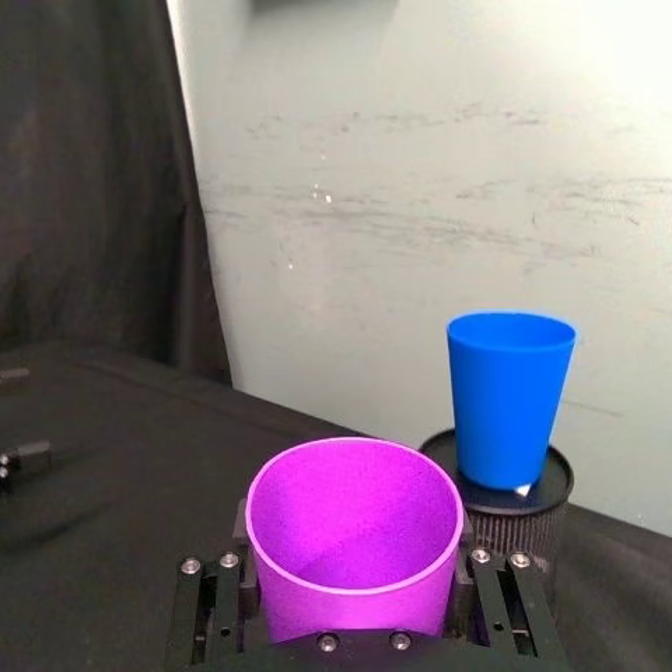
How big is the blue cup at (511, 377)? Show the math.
Actual span ≈ 9.6 cm
Edges: (511, 312), (511, 489)
Apparent span = 489 − 312 = 177 px
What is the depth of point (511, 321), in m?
0.309
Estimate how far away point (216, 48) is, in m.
0.867
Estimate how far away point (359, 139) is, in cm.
75.0
